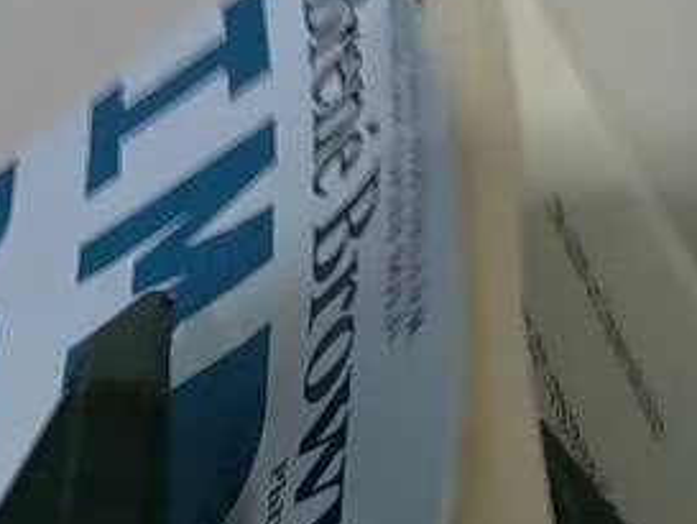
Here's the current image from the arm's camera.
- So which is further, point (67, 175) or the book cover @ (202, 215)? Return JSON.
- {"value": "point (67, 175)"}
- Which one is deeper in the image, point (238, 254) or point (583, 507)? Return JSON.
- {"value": "point (238, 254)"}
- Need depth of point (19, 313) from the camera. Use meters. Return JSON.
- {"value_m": 0.157}
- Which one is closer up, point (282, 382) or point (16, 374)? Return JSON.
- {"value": "point (282, 382)"}
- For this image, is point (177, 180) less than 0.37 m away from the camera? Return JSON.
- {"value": true}
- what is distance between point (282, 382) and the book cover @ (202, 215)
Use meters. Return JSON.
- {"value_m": 0.041}
